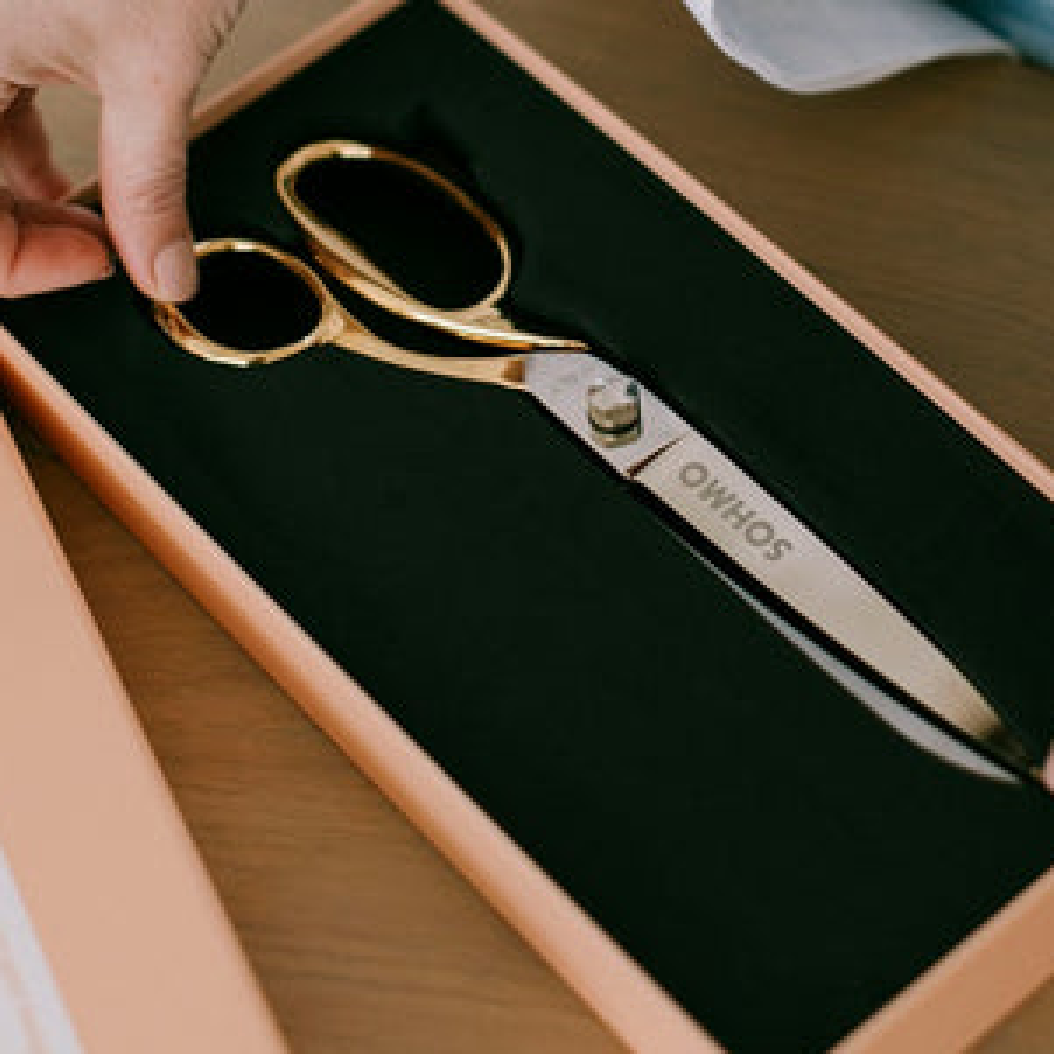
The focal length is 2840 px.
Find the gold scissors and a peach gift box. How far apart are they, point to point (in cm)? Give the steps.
Gold scissors: at (590, 414), depth ≈ 66.9 cm
Peach gift box: at (597, 621), depth ≈ 64.2 cm
Gap across the image ≈ 4.8 cm
Depth gap = 66.9 − 64.2 = 2.7 cm
Distance = √(gap across the image² + depth gap²) = √(4.8² + 2.7²) = 5.5 cm
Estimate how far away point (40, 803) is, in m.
0.628
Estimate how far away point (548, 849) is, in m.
0.607
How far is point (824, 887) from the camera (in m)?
0.602
